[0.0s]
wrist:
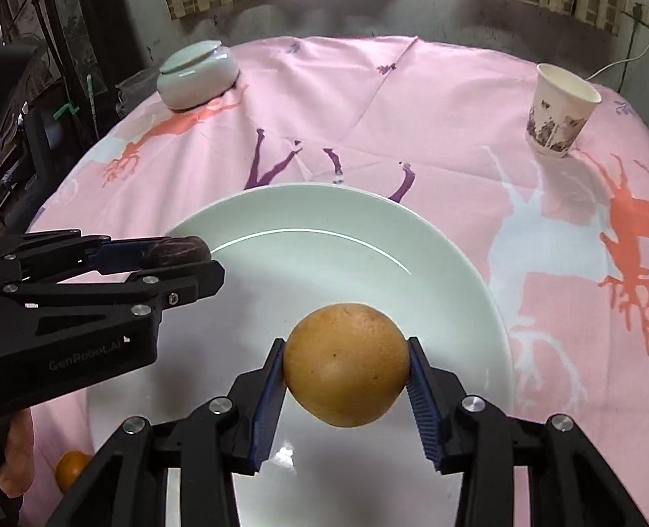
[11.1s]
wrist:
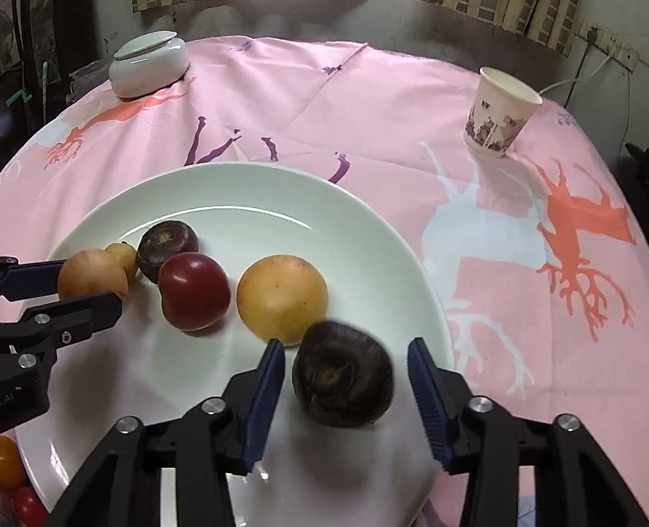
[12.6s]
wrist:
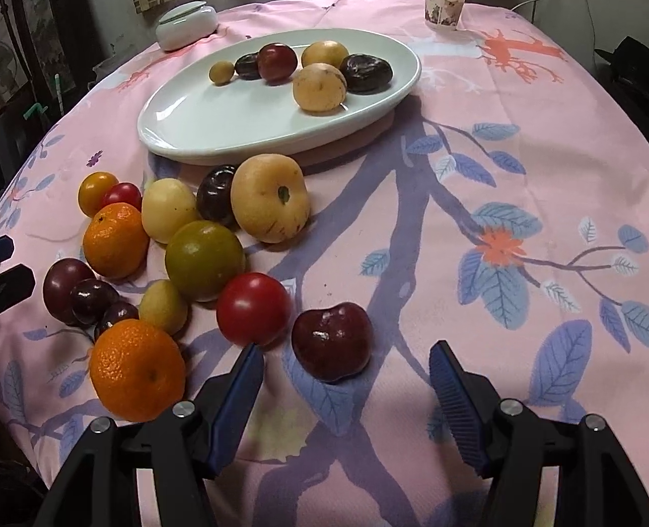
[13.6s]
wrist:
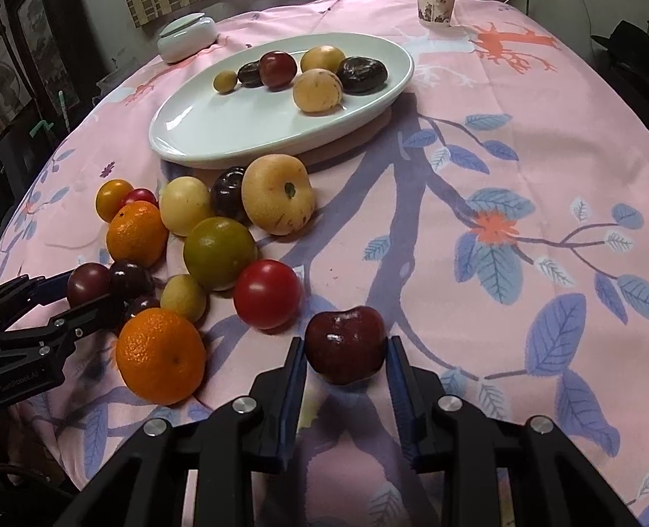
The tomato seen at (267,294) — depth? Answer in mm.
135 mm

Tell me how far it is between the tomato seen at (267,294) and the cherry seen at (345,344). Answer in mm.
43 mm

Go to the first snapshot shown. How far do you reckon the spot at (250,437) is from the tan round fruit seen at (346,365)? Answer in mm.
40 mm

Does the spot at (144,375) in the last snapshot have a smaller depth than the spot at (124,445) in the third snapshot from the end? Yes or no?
no

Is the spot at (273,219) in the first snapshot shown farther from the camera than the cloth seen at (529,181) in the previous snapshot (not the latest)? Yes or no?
yes

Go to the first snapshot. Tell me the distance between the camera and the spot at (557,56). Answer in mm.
574 mm

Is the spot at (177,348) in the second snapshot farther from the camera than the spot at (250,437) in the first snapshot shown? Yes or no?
yes

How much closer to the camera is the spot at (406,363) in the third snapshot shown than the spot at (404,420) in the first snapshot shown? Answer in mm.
22 mm

